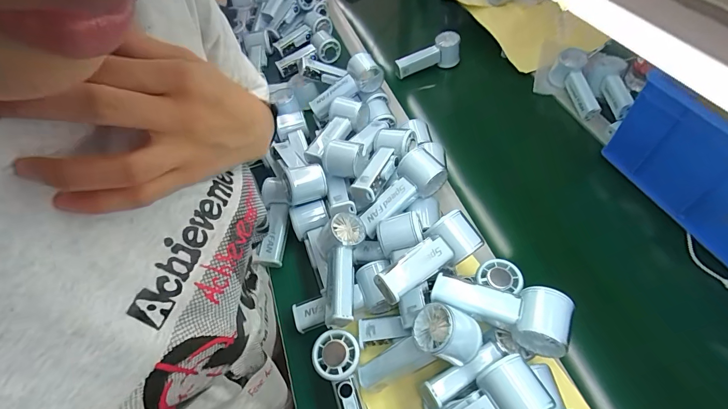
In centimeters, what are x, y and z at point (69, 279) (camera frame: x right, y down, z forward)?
(-13.5, 3.5, 16.5)

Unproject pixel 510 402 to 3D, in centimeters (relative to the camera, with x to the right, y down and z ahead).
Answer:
(14.9, 20.1, 36.5)

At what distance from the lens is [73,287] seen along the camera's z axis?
0.165m

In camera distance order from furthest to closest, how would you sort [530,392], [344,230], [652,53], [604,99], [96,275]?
[604,99] > [344,230] > [530,392] > [652,53] > [96,275]

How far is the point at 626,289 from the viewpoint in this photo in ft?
2.107

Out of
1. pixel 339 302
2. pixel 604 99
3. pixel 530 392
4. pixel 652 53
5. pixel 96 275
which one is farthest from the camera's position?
pixel 604 99

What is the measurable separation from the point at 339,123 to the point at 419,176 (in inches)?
7.24

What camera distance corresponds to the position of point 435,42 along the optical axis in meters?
0.788

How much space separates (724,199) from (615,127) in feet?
0.783

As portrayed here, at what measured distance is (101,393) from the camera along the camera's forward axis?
17.6 centimetres

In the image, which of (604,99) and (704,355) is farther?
(604,99)

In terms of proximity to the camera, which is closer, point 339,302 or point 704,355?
point 339,302

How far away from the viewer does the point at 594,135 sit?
0.672m

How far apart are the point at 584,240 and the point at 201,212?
2.375ft

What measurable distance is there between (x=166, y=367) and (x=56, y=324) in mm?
67

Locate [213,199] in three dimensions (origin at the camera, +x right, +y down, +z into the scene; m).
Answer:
(-0.099, -0.004, 0.236)

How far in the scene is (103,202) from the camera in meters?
0.176

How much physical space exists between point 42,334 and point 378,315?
0.388 m

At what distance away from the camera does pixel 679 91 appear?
46.1 centimetres

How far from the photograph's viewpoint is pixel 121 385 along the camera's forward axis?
0.184 m

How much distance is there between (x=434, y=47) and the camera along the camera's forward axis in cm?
79.6

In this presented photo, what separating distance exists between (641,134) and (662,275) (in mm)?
231

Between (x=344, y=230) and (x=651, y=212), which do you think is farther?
(x=651, y=212)
